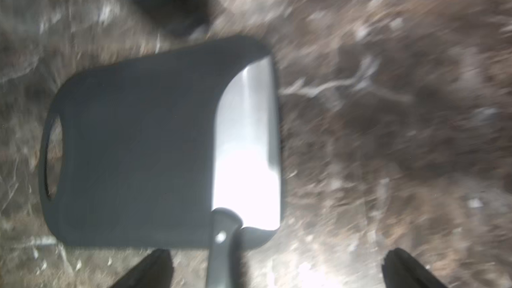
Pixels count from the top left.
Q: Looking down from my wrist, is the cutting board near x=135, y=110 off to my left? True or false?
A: True.
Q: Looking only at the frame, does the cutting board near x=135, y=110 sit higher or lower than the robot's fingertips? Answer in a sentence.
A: The cutting board near x=135, y=110 is higher in the frame.
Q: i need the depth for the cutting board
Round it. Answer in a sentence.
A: It's about 0.24 meters away.
